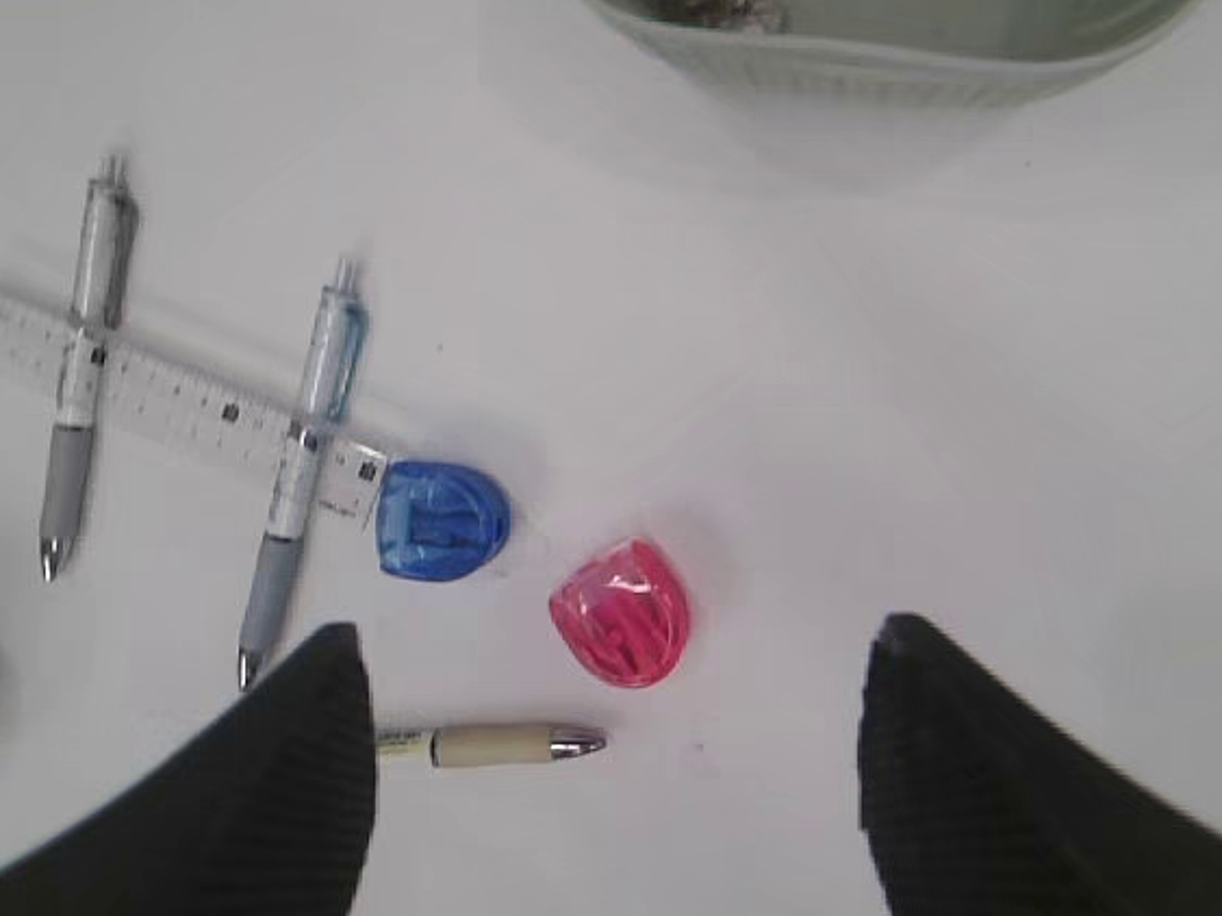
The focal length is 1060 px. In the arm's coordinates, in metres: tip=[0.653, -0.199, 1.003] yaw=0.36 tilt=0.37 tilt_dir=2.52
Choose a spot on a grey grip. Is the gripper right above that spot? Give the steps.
Grey grip: at (68, 454)
Where the gripper would land: (742, 428)
Error right in the image: about -0.226 m
Error up in the image: about -0.013 m
Image right, in the arm's axes = (cos(yaw), sin(yaw)) = (cos(0.36), sin(0.36)) = (0.936, 0.352)
Image up, in the arm's axes = (-sin(yaw), cos(yaw)) = (-0.352, 0.936)
Move = error right * image right + error up * image up = -0.226 * (0.936, 0.352) + (-0.013) * (-0.352, 0.936) = (-0.207, -0.092) m
New position = tip + move = (0.653, -0.199) + (-0.207, -0.092) = (0.446, -0.291) m
Length of the move = sqrt((-0.207)^2 + (-0.092)^2) = 0.227 m
Lined up (within 0.02 m)? 0.227 >= 0.02, so no
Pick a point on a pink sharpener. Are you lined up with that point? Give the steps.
Pink sharpener: at (619, 613)
Where the gripper would land: (742, 428)
Error right in the image: about -0.036 m
Error up in the image: about -0.055 m
Image right, in the arm's axes = (cos(yaw), sin(yaw)) = (cos(0.36), sin(0.36)) = (0.936, 0.352)
Image up, in the arm's axes = (-sin(yaw), cos(yaw)) = (-0.352, 0.936)
Move = error right * image right + error up * image up = -0.036 * (0.936, 0.352) + (-0.055) * (-0.352, 0.936) = (-0.014, -0.064) m
New position = tip + move = (0.653, -0.199) + (-0.014, -0.064) = (0.639, -0.263) m
Length of the move = sqrt((-0.014)^2 + (-0.064)^2) = 0.066 m
Lined up (within 0.02 m)? 0.066 >= 0.02, so no
